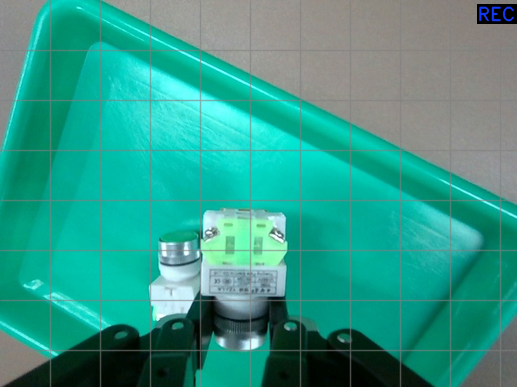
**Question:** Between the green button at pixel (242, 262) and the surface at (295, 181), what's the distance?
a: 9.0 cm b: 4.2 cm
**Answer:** a

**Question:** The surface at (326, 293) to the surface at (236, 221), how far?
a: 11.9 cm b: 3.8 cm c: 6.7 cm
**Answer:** a

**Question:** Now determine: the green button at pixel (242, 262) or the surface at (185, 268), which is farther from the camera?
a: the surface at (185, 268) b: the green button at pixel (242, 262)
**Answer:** a

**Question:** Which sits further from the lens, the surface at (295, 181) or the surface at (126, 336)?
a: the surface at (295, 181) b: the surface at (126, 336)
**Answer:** a

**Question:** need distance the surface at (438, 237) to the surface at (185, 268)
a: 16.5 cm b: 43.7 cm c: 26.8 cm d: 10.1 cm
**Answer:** a

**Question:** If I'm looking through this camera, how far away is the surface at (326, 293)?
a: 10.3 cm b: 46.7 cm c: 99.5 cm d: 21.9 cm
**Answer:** d

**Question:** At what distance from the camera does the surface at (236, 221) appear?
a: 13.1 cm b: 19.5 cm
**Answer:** a

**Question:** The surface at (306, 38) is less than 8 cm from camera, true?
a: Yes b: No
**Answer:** b

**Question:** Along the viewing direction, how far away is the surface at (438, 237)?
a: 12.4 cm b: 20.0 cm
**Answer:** b

